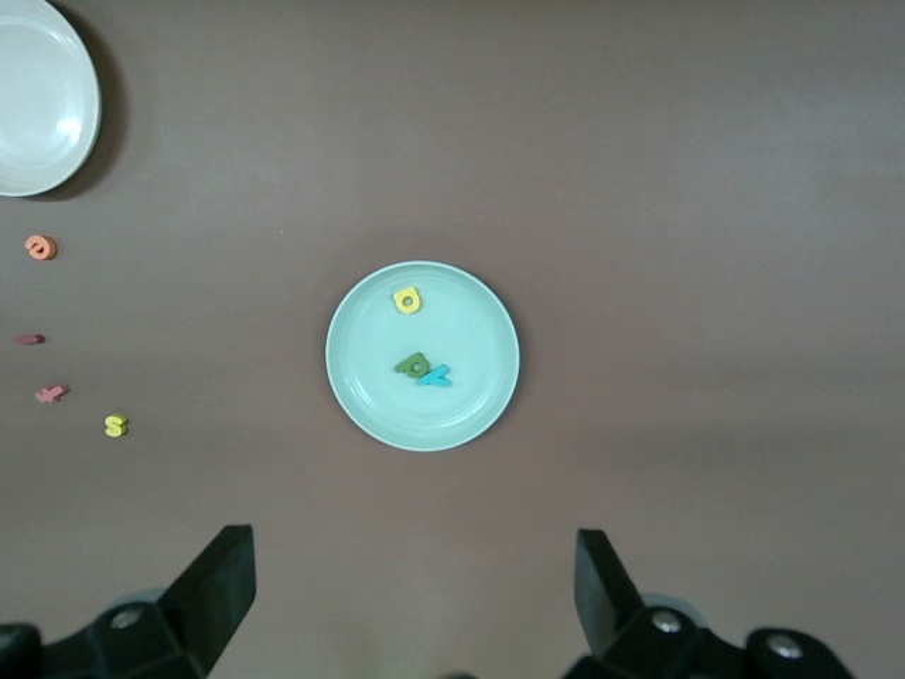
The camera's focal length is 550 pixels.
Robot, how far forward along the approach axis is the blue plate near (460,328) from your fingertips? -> 41.3 centimeters
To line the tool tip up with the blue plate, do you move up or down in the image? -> up
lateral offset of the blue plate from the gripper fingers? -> right: 1.9 centimeters
